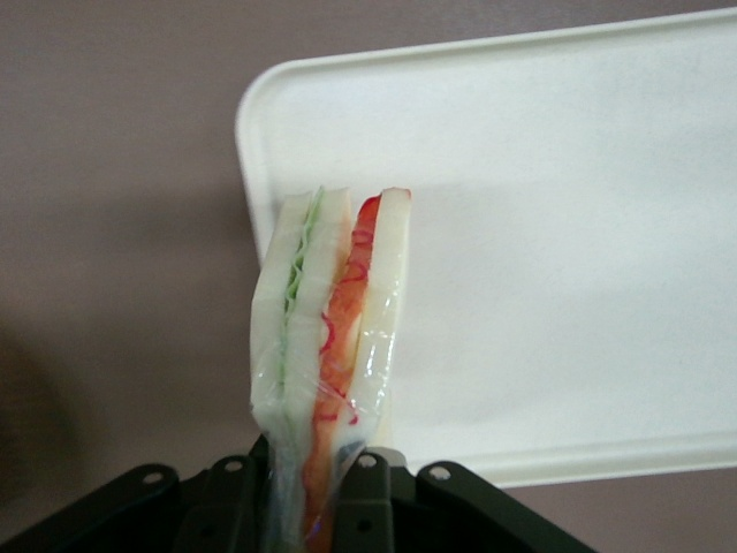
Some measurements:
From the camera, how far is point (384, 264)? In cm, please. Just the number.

14

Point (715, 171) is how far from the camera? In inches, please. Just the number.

10

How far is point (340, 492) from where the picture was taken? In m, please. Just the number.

0.11

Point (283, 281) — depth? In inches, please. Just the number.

6

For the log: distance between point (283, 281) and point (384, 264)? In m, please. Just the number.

0.03

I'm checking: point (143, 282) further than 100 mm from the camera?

Yep

